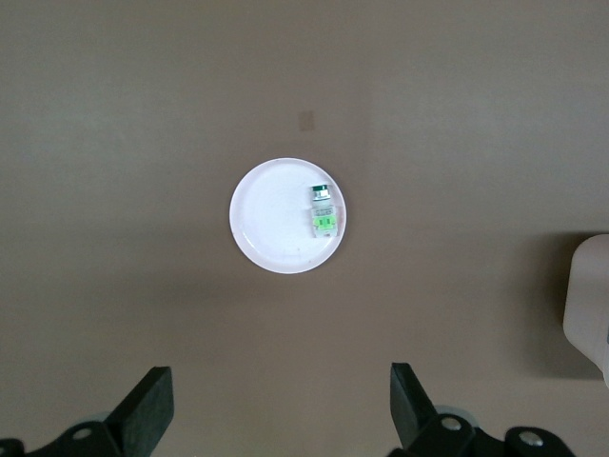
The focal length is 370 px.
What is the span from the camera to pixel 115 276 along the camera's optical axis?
62.6cm

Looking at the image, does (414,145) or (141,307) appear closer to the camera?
(414,145)

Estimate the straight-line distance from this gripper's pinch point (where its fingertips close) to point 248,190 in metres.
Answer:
0.454

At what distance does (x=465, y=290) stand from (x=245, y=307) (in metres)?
0.373

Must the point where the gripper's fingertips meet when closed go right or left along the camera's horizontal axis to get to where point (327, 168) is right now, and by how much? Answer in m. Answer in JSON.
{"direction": "right", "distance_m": 0.043}

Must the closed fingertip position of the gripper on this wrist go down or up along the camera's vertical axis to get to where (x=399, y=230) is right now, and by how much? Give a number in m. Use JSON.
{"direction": "up", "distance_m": 0.065}

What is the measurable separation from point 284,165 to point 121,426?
1.641ft

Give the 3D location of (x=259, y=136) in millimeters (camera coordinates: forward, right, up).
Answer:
(581, -76, 151)

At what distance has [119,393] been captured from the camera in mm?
664

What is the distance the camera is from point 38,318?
643 millimetres

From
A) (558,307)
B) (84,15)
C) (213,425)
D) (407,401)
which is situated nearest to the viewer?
(407,401)

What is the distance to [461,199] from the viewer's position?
1.930ft

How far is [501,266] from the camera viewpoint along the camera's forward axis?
60.5 cm

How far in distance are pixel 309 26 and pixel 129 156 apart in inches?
13.69

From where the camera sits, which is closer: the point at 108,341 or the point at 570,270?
the point at 570,270

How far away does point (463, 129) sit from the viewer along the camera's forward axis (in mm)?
570

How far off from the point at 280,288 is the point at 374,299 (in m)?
0.159

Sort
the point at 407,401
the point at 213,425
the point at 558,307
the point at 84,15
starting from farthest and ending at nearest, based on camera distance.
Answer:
the point at 213,425, the point at 558,307, the point at 84,15, the point at 407,401

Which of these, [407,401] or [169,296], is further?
[169,296]

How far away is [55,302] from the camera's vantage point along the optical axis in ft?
2.091

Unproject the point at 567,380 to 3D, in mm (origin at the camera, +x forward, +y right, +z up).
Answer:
(635, 452, -257)

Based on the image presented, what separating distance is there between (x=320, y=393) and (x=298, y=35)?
1.944 feet

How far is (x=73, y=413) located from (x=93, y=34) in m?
0.656

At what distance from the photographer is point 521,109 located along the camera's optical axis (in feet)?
1.846

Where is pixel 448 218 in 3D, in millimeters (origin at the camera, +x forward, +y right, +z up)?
(594, 228, 23)

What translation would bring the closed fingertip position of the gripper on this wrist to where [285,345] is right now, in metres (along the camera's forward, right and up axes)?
(0.474, -0.027, -0.133)

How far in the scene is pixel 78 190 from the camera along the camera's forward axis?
0.603 m
